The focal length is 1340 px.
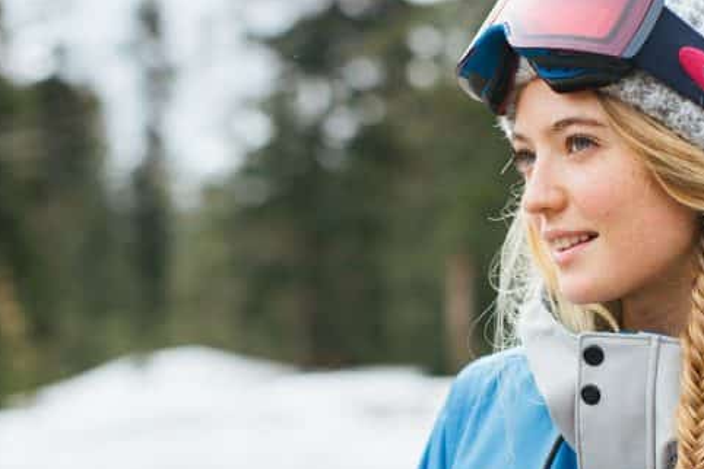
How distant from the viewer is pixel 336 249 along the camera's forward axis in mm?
29578

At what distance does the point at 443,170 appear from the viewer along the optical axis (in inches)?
1020

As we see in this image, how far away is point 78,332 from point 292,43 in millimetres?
13449

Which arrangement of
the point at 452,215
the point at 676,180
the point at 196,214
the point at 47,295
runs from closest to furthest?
the point at 676,180
the point at 452,215
the point at 47,295
the point at 196,214

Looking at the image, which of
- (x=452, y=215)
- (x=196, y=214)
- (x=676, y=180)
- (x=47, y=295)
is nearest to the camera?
(x=676, y=180)

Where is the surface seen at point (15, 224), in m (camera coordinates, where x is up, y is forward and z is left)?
(0.19, 29.29, 7.17)

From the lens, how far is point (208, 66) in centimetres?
3860

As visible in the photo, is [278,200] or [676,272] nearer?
[676,272]

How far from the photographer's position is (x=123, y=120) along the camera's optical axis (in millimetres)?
39061

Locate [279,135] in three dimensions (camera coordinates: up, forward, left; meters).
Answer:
(2.13, 29.29, 1.54)

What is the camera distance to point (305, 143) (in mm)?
29197

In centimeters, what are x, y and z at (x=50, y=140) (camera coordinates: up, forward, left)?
(222, 3304, 722)

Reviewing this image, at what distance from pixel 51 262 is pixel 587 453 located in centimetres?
3074

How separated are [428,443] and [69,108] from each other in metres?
35.3

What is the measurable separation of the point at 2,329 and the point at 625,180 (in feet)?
92.4

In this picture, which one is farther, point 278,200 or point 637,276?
point 278,200

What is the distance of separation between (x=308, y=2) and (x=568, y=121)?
28201 millimetres

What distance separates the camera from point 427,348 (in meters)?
33.2

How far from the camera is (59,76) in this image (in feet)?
119

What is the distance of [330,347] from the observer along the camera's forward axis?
98.5 feet

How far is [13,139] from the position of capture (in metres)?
21.1

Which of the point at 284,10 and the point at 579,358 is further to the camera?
the point at 284,10

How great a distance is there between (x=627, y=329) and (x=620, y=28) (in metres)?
0.46
